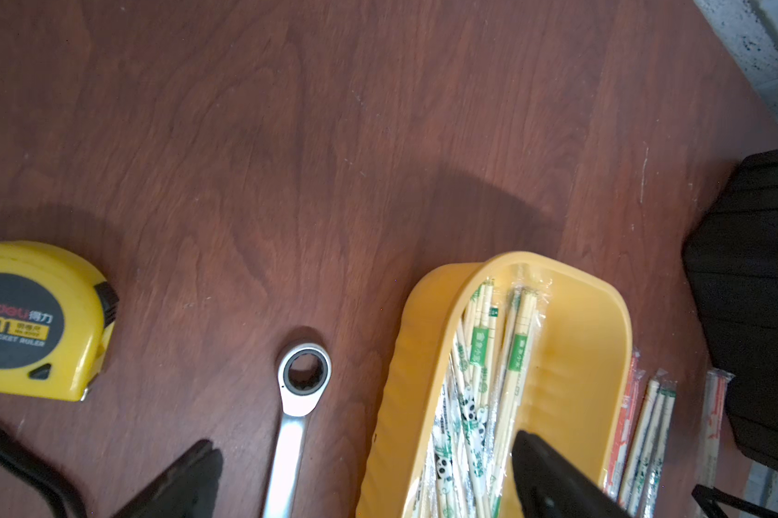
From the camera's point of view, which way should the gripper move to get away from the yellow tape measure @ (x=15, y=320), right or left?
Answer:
Right
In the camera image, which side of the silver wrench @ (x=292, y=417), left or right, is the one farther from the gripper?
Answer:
Left
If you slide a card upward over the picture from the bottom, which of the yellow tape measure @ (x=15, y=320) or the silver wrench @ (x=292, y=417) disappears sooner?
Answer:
The silver wrench
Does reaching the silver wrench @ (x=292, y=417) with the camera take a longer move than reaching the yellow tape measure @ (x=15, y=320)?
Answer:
Yes
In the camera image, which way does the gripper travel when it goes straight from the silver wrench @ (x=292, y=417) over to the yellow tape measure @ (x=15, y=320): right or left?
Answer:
Left
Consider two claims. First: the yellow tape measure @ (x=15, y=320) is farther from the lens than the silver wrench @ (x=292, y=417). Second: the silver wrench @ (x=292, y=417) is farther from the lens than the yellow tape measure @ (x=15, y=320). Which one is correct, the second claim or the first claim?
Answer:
The second claim
